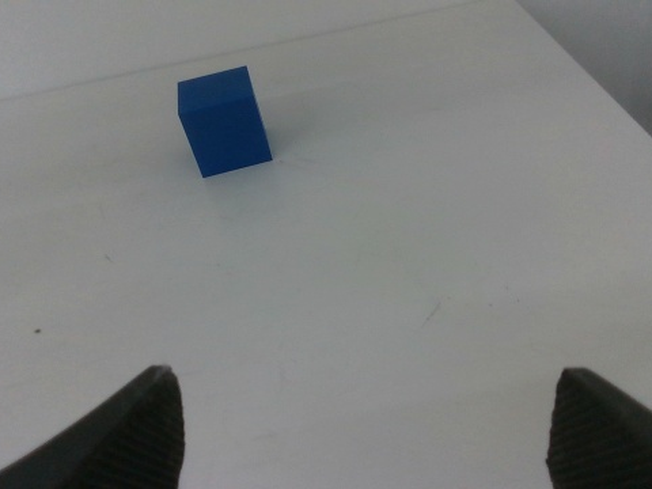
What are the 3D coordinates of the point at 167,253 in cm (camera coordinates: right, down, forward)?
(-9.6, 0.5, 37.4)

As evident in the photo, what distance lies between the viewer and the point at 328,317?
0.31 metres

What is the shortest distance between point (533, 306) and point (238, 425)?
0.481ft

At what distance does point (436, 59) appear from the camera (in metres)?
0.52

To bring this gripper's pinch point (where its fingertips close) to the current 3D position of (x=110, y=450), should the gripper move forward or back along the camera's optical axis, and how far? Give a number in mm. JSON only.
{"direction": "back", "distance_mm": 33}

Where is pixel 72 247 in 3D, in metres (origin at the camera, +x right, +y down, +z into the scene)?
(-0.162, 0.002, 0.395)

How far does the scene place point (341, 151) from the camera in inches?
16.95

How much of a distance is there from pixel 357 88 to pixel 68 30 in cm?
28.8

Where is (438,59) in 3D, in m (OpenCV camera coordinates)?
(0.095, -0.157, 0.521)

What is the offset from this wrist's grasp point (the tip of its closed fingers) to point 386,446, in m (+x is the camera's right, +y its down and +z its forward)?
(0.017, 0.049, 0.129)

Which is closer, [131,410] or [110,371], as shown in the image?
[131,410]

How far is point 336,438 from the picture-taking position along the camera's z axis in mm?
254

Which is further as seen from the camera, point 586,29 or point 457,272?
point 586,29

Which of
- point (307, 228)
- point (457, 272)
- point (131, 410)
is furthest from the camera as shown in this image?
point (307, 228)

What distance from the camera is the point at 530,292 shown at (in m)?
0.30

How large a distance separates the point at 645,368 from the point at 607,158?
0.525ft

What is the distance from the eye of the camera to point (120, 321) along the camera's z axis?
1.094 ft

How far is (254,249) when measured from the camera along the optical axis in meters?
0.36

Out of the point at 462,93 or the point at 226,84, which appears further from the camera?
the point at 462,93

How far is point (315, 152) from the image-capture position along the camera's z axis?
0.44 metres

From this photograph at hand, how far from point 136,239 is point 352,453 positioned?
0.21m

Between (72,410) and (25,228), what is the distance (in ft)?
0.59

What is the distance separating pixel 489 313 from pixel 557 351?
36 millimetres

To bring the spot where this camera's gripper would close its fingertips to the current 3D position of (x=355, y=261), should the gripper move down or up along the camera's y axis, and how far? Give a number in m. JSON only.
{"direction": "up", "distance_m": 0.023}

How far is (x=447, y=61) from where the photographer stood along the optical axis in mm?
513

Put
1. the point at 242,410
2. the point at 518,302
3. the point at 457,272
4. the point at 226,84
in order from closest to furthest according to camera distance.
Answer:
the point at 242,410, the point at 518,302, the point at 457,272, the point at 226,84

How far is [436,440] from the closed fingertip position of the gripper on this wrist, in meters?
0.14
